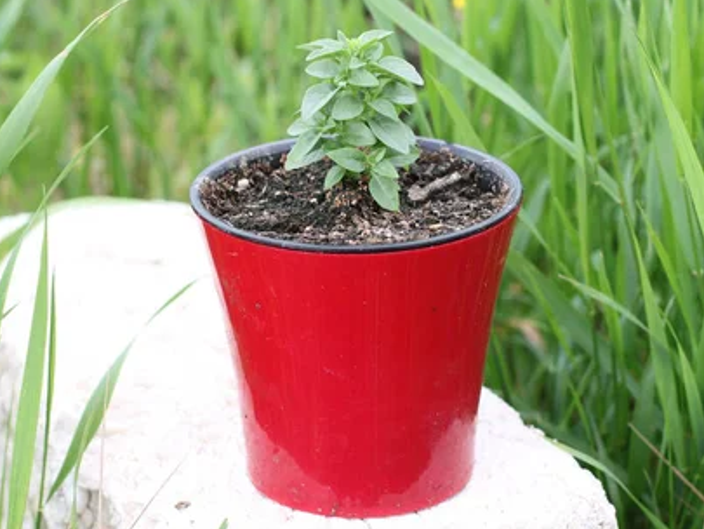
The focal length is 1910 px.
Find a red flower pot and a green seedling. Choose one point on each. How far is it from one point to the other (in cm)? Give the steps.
Red flower pot: at (358, 355), depth ≈ 70.8 cm
Green seedling: at (357, 113), depth ≈ 70.6 cm
Difference across the image ≈ 9.0 cm
Depth difference = 70.8 - 70.6 = 0.2 cm
Total distance = √(difference across the image² + depth difference²) = √(9.0² + 0.2²) = 9.0 cm
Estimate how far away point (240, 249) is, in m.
0.70
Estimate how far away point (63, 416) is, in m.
0.82
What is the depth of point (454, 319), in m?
0.71
